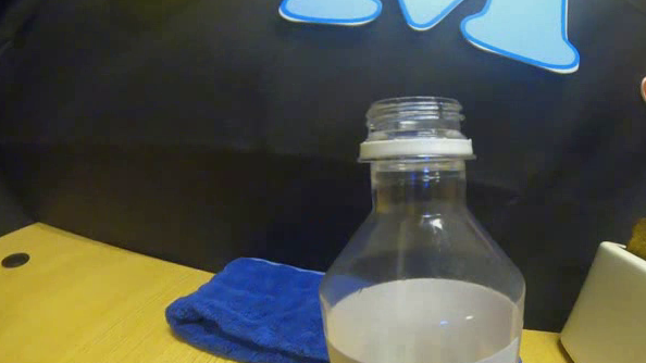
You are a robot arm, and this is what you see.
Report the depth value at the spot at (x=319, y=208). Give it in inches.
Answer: The depth is 15.4 inches.
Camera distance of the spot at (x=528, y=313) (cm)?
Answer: Looks like 36.6 centimetres.
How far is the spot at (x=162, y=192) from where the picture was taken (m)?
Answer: The depth is 0.431 metres.
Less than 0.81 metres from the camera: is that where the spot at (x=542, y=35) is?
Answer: Yes
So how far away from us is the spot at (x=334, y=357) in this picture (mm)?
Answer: I'd say 90 millimetres.
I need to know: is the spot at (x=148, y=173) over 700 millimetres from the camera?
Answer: No
